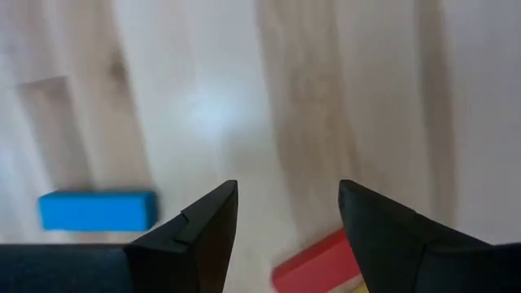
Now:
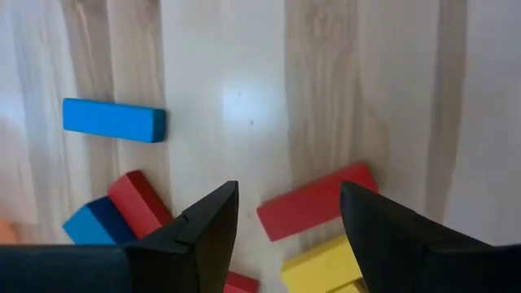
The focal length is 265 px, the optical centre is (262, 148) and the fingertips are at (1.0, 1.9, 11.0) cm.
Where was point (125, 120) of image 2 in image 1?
[113, 212]
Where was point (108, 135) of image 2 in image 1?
[96, 229]
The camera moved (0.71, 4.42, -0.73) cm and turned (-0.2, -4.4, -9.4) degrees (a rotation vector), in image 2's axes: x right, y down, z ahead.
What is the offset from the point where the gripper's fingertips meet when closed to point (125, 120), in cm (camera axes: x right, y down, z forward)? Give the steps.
Match in image 1: (113, 212)
Lens distortion: small
With the camera's turn undone = (113, 212) rotated by (0.2, 4.4, 9.4) degrees = (131, 186)
Parallax in y = 186 - 120 = 66 px
Pixels from centre = 186 - 148 = 38 px
Depth = (focal length * move down - pixels from centre * move ahead) / parallax = (265 * 4.42 - 38 * (-0.73)) / 66 = (1171.3 - (-27.74)) / 66 = 1199.04 / 66 = 18.2 cm
Right of the camera = (x - centre x) * depth / focal length = (125 - 262) * 18.2 / 265 = -9.4 cm
Down from the camera = (y - centre y) * depth / focal length = (120 - 148) * 18.2 / 265 = -1.9 cm
Offset = (right, down, depth) - fingertips = (-9.4, -1.9, 18.2) - (1.0, 1.9, 11.0) = (-10.4, -3.8, 7.2) cm
Between the fingers? no
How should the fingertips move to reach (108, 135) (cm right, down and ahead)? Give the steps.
Match in image 1: (96, 229)
Lens distortion: small
With the camera's turn undone = (96, 229) rotated by (0.2, 4.4, 9.4) degrees = (113, 199)
Parallax in y = 199 - 135 = 64 px
Pixels from centre = 199 - 148 = 51 px
Depth = (focal length * move down - pixels from centre * move ahead) / parallax = (265 * 4.42 - 51 * (-0.73)) / 64 = (1171.3 - (-37.23)) / 64 = 1208.53 / 64 = 18.9 cm
Right of the camera = (x - centre x) * depth / focal length = (108 - 262) * 18.9 / 265 = -11.0 cm
Down from the camera = (y - centre y) * depth / focal length = (135 - 148) * 18.9 / 265 = -0.9 cm
Offset = (right, down, depth) - fingertips = (-11.0, -0.9, 18.9) - (1.0, 1.9, 11.0) = (-12.0, -2.8, 7.9) cm
Between the fingers? no
